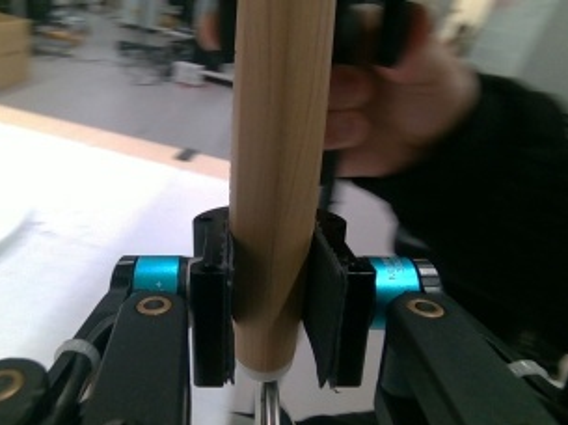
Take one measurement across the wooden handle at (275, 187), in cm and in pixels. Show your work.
Real span ~ 1.8 cm
Endpoints: (231, 184), (317, 191)
Span in pixels = sqrt((317 - 231)**2 + (191 - 184)**2) = 86 px
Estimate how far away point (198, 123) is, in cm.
261.4
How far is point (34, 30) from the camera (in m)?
3.431
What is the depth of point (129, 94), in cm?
285.0
